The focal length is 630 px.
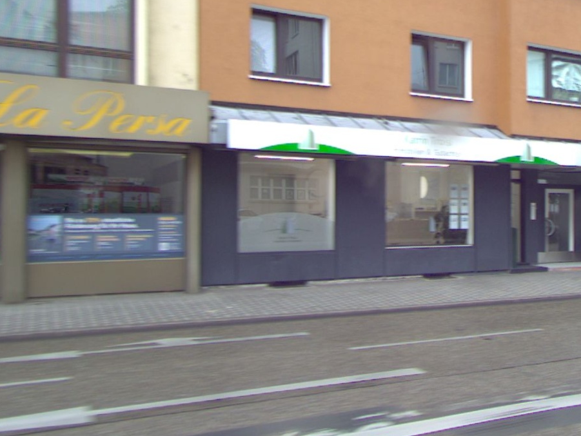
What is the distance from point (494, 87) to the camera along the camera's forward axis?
14.7 metres

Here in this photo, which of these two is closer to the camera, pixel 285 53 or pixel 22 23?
pixel 22 23

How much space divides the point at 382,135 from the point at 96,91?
5.25m

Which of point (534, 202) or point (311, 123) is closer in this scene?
point (311, 123)

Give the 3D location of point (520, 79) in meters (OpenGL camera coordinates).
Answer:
(5.41, 3.16, -14.33)

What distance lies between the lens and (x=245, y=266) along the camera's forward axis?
12922mm

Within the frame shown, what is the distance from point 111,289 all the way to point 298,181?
7555 mm

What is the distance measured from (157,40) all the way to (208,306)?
499 centimetres

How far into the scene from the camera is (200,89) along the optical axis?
1169 cm

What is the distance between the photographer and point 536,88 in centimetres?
1490

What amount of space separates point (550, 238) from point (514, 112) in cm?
575

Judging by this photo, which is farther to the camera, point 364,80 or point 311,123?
point 364,80

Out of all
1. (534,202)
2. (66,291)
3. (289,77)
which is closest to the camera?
(66,291)

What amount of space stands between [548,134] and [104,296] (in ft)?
34.5

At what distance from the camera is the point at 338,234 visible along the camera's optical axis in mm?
13594

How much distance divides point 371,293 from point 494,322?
11.1ft

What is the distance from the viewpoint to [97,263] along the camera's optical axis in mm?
12058

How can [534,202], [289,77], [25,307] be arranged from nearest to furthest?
1. [25,307]
2. [289,77]
3. [534,202]

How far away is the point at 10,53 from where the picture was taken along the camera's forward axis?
38.7 ft

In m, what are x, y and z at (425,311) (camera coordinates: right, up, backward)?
(2.22, -1.47, -10.21)

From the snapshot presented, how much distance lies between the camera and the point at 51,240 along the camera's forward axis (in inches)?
468

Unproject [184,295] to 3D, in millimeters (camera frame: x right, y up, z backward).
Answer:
(-1783, -1286, -11576)

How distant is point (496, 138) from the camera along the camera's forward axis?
45.2 feet
